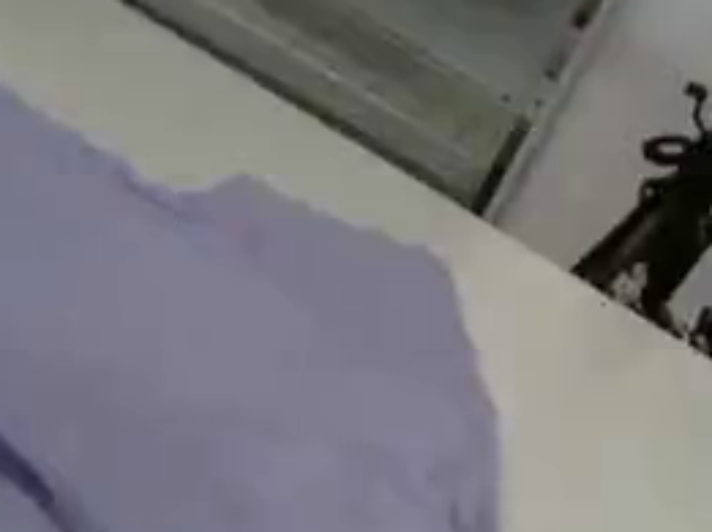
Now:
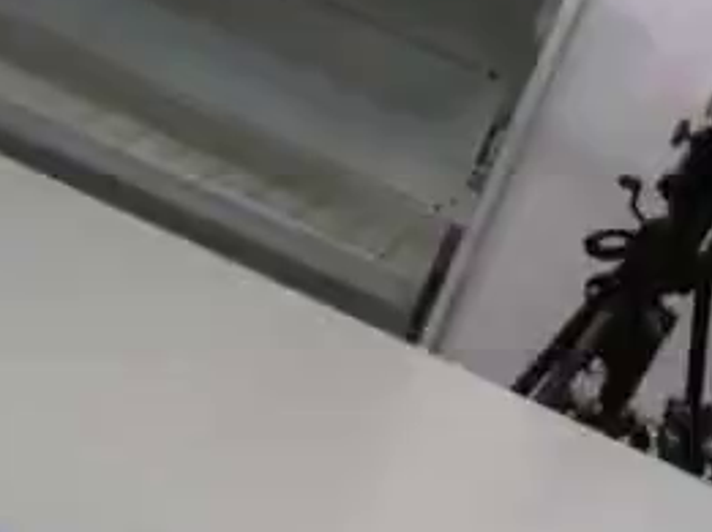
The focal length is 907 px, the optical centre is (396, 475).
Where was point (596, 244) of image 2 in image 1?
[655, 148]
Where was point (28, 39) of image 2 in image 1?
out of view
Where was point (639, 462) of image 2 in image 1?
[673, 346]
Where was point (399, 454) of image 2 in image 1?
[468, 307]
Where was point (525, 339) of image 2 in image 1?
[574, 238]
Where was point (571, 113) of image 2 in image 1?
[648, 15]
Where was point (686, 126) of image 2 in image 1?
out of view
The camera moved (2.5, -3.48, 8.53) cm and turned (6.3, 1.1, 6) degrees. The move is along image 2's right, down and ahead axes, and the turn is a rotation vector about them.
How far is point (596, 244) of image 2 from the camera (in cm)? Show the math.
Same point in image 1: (655, 148)
Lens distortion: small
Corrected for the turn = (655, 148) rotated by (-6.3, -1.1, -6) degrees = (599, 235)
Parallax in y = 235 − 244 = -9 px, too small to triangulate
Estimated depth ≈ 126.8 cm
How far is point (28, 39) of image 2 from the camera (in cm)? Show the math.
Same point in image 1: out of view, so can't triangulate
Estimated depth ≈ 130.3 cm
